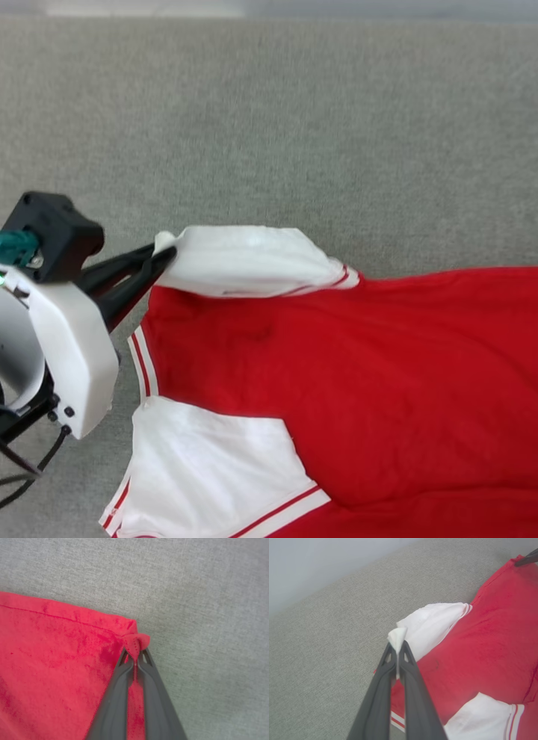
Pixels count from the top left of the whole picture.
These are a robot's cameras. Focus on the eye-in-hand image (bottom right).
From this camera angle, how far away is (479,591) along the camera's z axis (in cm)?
28.7

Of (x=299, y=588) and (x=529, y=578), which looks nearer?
(x=529, y=578)

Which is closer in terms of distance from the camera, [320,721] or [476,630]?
[320,721]

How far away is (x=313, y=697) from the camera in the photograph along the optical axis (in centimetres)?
21.4

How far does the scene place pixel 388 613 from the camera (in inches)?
10.89

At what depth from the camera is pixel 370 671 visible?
9.00 inches

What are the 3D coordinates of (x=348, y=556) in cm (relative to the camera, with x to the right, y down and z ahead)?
(-19.6, -29.3, 47.0)

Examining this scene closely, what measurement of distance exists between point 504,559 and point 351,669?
44.8 centimetres

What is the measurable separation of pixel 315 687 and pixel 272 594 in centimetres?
40.2

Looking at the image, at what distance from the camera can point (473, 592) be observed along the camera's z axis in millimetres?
291

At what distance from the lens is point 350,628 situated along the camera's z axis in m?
0.266

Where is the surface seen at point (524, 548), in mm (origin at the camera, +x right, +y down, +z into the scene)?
(349, -260, 366)

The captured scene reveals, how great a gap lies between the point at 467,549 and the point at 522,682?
1.144 ft

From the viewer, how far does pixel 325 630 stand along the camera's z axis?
270mm

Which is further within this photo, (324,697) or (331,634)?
(331,634)

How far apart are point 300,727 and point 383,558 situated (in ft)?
1.338

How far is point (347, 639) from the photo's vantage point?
25.6 centimetres
